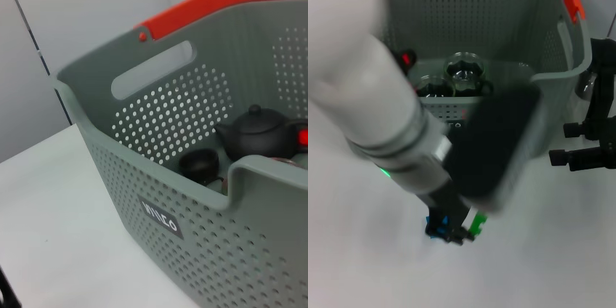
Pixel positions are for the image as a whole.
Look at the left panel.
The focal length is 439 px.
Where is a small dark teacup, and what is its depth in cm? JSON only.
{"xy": [198, 162], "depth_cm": 51.9}
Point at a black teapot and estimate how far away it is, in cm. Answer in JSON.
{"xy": [258, 134], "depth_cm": 48.0}
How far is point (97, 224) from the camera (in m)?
0.519
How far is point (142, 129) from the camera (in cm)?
50.0
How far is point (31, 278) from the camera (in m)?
0.481
